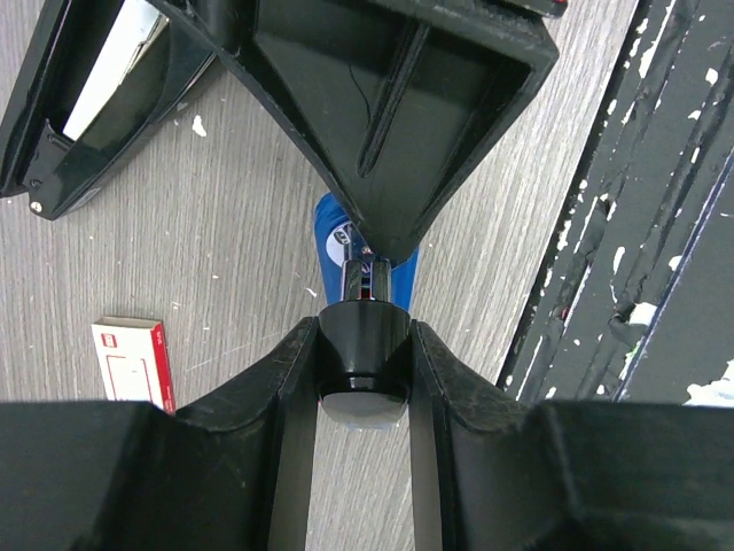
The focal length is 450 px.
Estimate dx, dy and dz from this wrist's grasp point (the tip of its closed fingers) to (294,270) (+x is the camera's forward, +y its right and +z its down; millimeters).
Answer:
(104, -39, -21)

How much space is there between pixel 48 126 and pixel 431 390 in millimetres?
232

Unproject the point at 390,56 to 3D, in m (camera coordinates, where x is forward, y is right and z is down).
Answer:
(0.097, 0.005, -0.048)

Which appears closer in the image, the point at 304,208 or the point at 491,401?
the point at 491,401

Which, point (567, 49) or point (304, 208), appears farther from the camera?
point (304, 208)

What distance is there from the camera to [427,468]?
0.08 meters

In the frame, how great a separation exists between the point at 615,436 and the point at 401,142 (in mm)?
90

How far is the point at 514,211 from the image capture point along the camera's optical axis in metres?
0.23

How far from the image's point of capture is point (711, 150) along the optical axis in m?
0.20

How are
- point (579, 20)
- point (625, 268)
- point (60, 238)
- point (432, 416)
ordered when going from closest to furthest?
point (432, 416), point (579, 20), point (625, 268), point (60, 238)

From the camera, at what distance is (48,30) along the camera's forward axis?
19.1cm

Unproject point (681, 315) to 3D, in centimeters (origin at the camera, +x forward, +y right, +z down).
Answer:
(22.9, 16.2, 1.9)

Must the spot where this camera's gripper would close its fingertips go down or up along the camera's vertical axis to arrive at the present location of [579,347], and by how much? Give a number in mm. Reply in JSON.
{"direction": "down", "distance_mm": 21}

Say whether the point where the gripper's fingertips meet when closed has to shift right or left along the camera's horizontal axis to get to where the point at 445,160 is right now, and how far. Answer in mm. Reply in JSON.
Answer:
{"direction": "right", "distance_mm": 22}

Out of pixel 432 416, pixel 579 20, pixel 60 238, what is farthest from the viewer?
pixel 60 238

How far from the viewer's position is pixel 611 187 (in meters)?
0.22

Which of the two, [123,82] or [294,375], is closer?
[294,375]

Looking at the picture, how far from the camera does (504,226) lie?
0.23m

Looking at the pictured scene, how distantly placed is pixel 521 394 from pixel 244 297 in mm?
169

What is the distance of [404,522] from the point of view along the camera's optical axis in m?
0.30

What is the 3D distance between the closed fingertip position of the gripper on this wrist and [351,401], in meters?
0.03

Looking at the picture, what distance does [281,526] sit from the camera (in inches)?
3.01

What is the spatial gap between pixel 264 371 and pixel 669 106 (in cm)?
21.5

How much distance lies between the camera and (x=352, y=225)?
0.14 m

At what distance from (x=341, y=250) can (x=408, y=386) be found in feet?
0.19

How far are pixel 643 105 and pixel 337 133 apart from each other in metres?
0.17

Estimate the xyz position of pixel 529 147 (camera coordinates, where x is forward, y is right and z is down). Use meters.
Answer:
(0.216, 0.078, -0.063)
